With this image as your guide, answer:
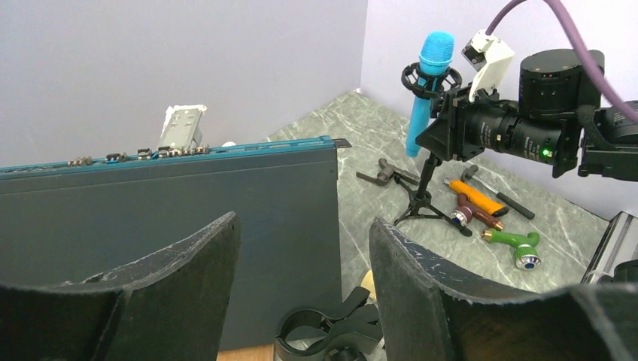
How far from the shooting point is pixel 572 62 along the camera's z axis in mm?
313

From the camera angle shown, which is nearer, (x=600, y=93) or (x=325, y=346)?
(x=325, y=346)

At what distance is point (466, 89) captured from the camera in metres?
0.417

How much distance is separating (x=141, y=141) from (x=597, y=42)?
0.830 meters

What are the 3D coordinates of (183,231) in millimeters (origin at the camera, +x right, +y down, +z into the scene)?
(-163, 59, 390)

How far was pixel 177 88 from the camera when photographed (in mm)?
607

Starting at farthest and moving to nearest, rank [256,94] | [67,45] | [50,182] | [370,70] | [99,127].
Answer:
[370,70], [256,94], [99,127], [67,45], [50,182]

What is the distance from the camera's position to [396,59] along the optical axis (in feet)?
2.827

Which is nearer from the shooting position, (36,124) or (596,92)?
(596,92)

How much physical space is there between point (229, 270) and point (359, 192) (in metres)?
0.594

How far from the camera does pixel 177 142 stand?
0.406 meters

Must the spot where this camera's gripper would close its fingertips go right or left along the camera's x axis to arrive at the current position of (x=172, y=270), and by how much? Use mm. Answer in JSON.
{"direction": "left", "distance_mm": 31}

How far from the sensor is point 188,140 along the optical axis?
414 mm

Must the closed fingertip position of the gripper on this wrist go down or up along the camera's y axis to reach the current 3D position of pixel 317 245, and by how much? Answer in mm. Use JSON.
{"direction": "down", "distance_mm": 64}

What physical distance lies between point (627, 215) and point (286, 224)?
2.354 ft

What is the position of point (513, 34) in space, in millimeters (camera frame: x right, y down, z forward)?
(383, -290, 631)

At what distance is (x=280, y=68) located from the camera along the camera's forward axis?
0.756 meters

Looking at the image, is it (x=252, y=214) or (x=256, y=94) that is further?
(x=256, y=94)

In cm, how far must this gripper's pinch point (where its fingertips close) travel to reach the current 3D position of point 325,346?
18.9

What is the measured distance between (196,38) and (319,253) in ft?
1.464

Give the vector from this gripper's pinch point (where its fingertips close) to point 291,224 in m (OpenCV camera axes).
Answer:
(-0.027, 0.035, 0.257)

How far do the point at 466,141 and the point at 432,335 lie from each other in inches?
16.31

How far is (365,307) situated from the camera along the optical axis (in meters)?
0.305

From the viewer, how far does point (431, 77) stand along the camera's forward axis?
1.630 ft

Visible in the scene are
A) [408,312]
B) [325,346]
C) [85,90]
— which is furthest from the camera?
[85,90]

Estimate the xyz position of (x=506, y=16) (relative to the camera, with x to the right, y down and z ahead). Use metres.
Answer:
(0.366, -0.323, 0.624)

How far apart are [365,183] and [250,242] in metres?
0.378
